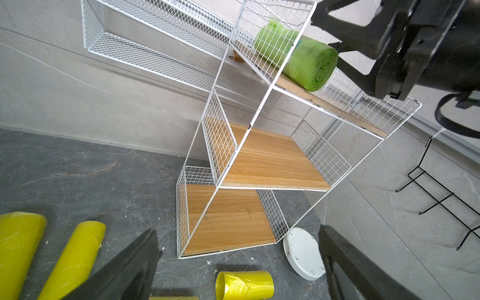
How far forward until the jaws are level with the yellow roll near <245, 285>?
About 5.1 in.
Should the gripper go up or down in the onboard camera view so it's aimed squarely at the green roll near <310, 66>?
Up.
Please estimate how far the green roll near <310, 66> lies ahead of the gripper tips along its pointing axis.
About 5.9 in.
What lateral offset separates the yellow roll near <245, 285> from the gripper's fingertips?
Right 0.5 in.
